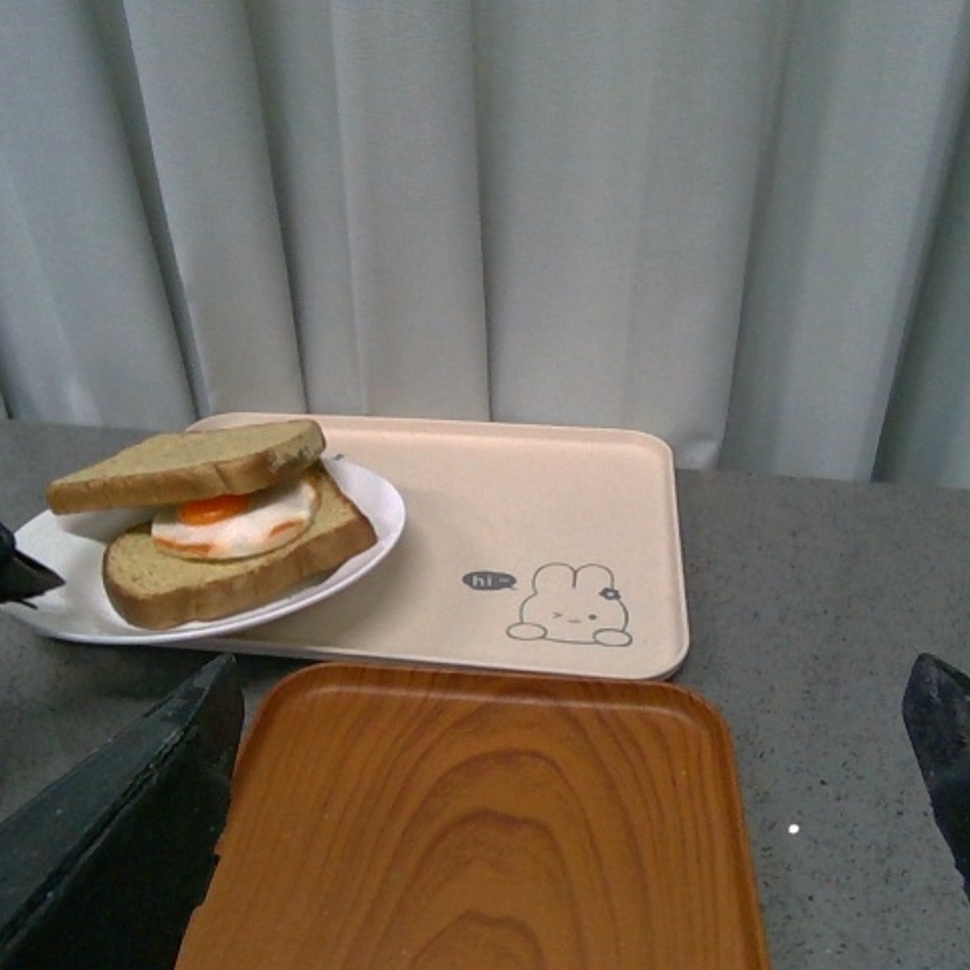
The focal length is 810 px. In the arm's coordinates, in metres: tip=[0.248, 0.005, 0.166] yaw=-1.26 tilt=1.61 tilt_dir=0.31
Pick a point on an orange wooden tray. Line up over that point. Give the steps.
Orange wooden tray: at (481, 817)
Going straight down, the gripper lands: below the picture
Offset right in the picture ~ -0.019 m
Offset up in the picture ~ 0.159 m
Picture right, in the arm's axes = (cos(yaw), sin(yaw)) = (cos(-1.26), sin(-1.26)) = (0.306, -0.952)
Picture up, in the arm's axes = (-sin(yaw), cos(yaw)) = (0.952, 0.306)
Move = offset right * picture right + offset up * picture up = -0.019 * (0.306, -0.952) + 0.159 * (0.952, 0.306) = (0.146, 0.067) m
New position = tip + move = (0.248, 0.005) + (0.146, 0.067) = (0.394, 0.072) m
Distance to move = sqrt(0.146**2 + 0.067**2) = 0.161 m
Already lined up (within 0.02 m)? 0.161 >= 0.02, so no
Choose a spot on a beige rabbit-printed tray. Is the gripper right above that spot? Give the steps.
Beige rabbit-printed tray: at (532, 506)
Going straight down, the gripper lands: below the picture
Offset right in the picture ~ 0.012 m
Offset up in the picture ~ 0.401 m
Picture right, in the arm's axes = (cos(yaw), sin(yaw)) = (cos(-1.26), sin(-1.26)) = (0.306, -0.952)
Picture up, in the arm's axes = (-sin(yaw), cos(yaw)) = (0.952, 0.306)
Move = offset right * picture right + offset up * picture up = 0.012 * (0.306, -0.952) + 0.401 * (0.952, 0.306) = (0.385, 0.111) m
New position = tip + move = (0.248, 0.005) + (0.385, 0.111) = (0.633, 0.116) m
Distance to move = sqrt(0.385**2 + 0.111**2) = 0.401 m
Lined up (within 0.02 m)? 0.401 >= 0.02, so no
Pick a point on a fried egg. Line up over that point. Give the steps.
Fried egg: at (241, 522)
Going straight down, the gripper lands: below the picture
Offset right in the picture ~ -0.144 m
Offset up in the picture ~ 0.286 m
Picture right, in the arm's axes = (cos(yaw), sin(yaw)) = (cos(-1.26), sin(-1.26)) = (0.306, -0.952)
Picture up, in the arm's axes = (-sin(yaw), cos(yaw)) = (0.952, 0.306)
Move = offset right * picture right + offset up * picture up = -0.144 * (0.306, -0.952) + 0.286 * (0.952, 0.306) = (0.228, 0.225) m
New position = tip + move = (0.248, 0.005) + (0.228, 0.225) = (0.476, 0.230) m
Distance to move = sqrt(0.228**2 + 0.225**2) = 0.320 m
Already lined up (within 0.02 m)? 0.320 >= 0.02, so no
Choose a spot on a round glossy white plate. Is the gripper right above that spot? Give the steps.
Round glossy white plate: at (79, 605)
Going straight down, the gripper lands: below the picture
Offset right in the picture ~ -0.246 m
Offset up in the picture ~ 0.290 m
Picture right, in the arm's axes = (cos(yaw), sin(yaw)) = (cos(-1.26), sin(-1.26)) = (0.306, -0.952)
Picture up, in the arm's axes = (-sin(yaw), cos(yaw)) = (0.952, 0.306)
Move = offset right * picture right + offset up * picture up = -0.246 * (0.306, -0.952) + 0.290 * (0.952, 0.306) = (0.201, 0.323) m
New position = tip + move = (0.248, 0.005) + (0.201, 0.323) = (0.449, 0.328) m
Distance to move = sqrt(0.201**2 + 0.323**2) = 0.380 m
Lined up (within 0.02 m)? 0.380 >= 0.02, so no
